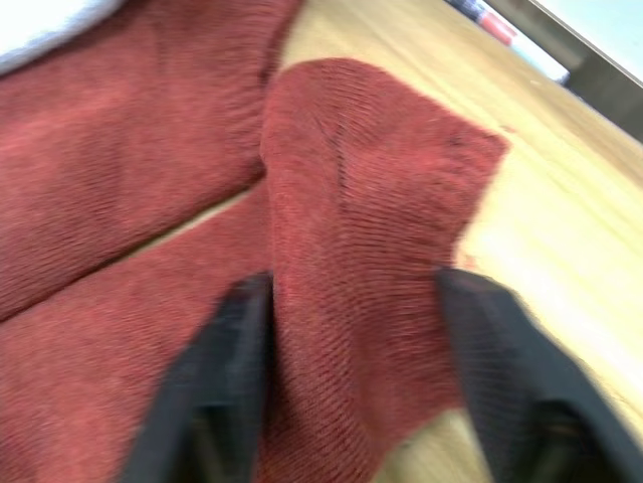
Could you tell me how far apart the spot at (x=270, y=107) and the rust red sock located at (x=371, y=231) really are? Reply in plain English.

About 4.7 cm apart.

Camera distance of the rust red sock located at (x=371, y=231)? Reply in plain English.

9.6 cm from the camera.

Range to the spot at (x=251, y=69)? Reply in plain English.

13.3 cm, roughly.

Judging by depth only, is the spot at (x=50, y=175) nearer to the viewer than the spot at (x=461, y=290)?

nope

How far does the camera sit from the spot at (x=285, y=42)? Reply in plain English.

Depth: 14.8 cm.

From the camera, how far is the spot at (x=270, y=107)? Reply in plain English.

It's 11.1 cm away.

